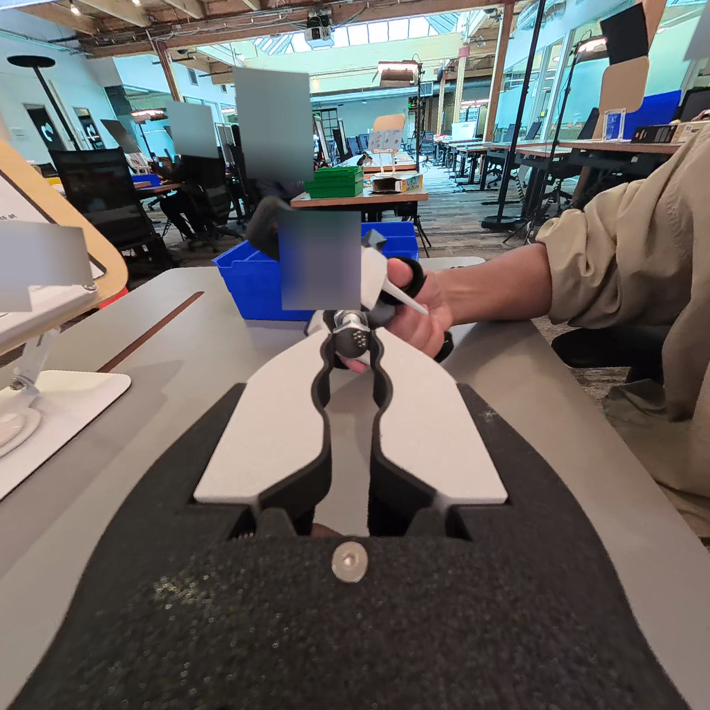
Between the surface at (579, 273) and the surface at (15, 375), what's the distance? (Unit: inches)
Answer:
26.6
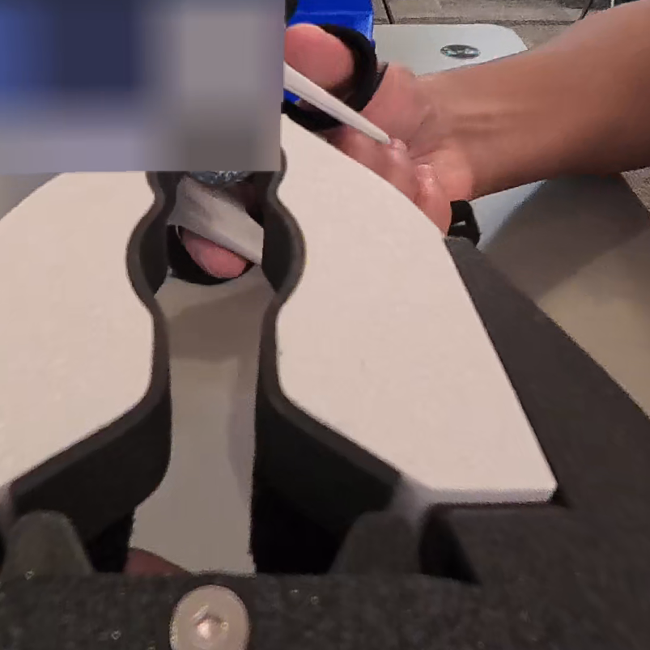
Between the surface at (330, 359) and the surface at (323, 300), what's the distance? (Unit: inches)
Answer:
0.4
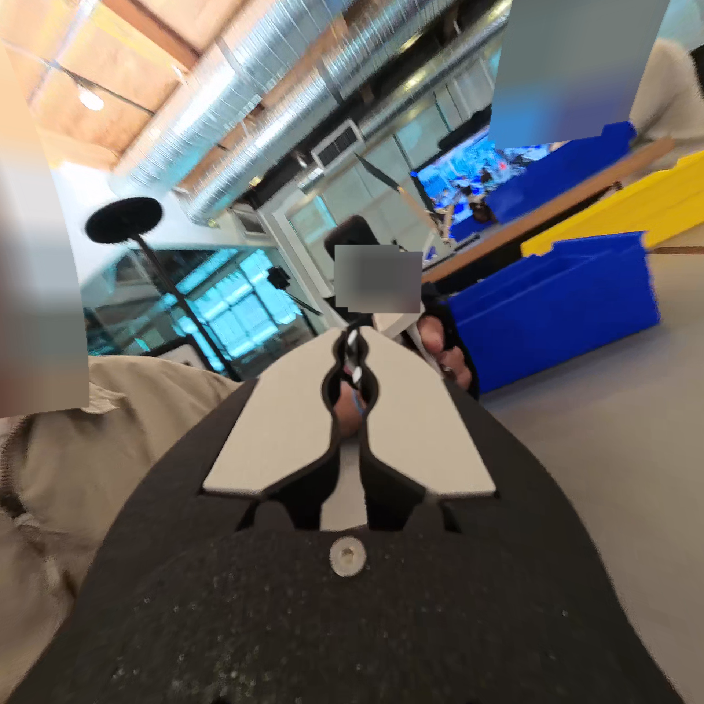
Between the surface at (259, 348) and the surface at (100, 53), what's the distance? (Unit: inches)
Answer:
138.6
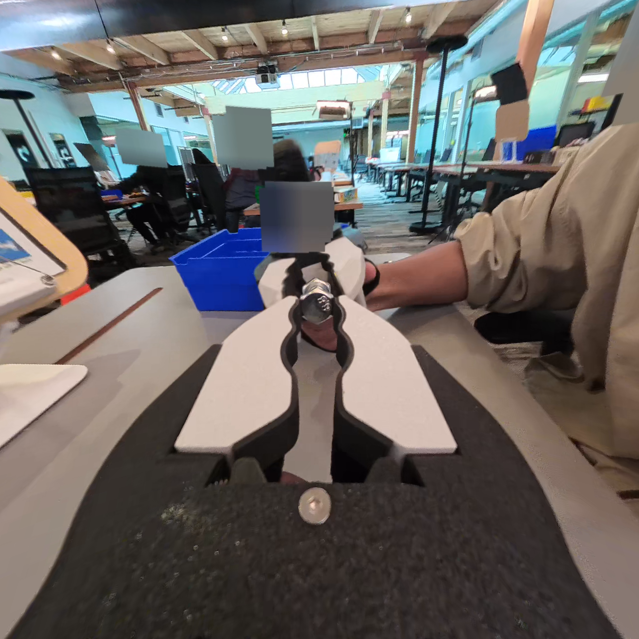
Between the surface at (609, 492) and the surface at (323, 262), what's the distance? (Unit: inches)
Answer:
10.7
